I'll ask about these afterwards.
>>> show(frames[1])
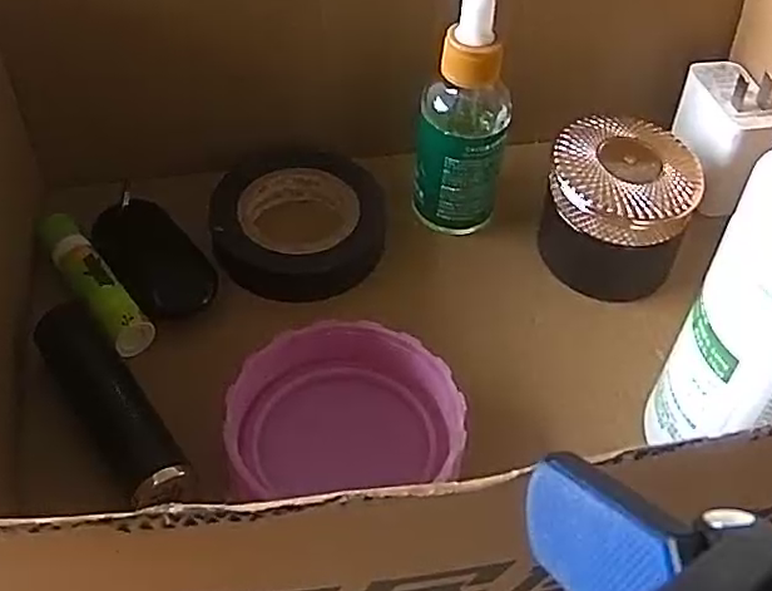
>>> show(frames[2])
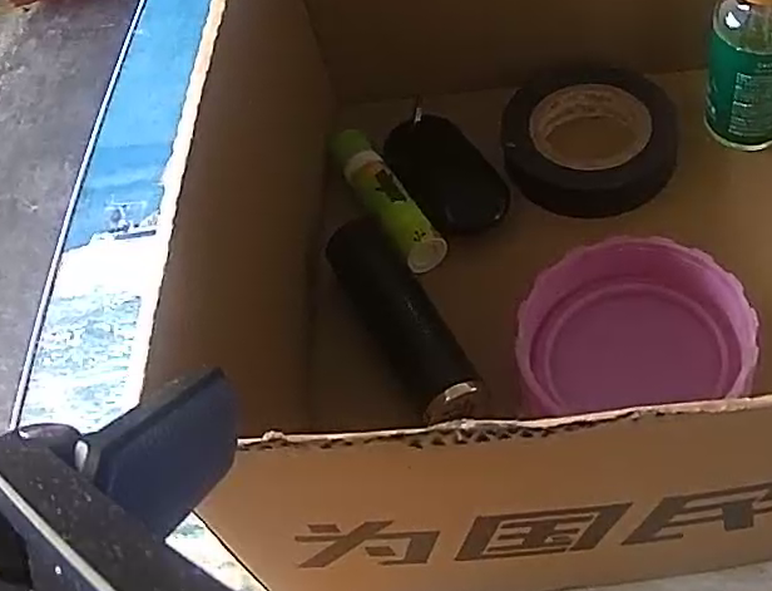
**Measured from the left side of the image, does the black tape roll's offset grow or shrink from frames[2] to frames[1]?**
shrink

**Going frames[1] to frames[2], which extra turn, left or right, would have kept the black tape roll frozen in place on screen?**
right

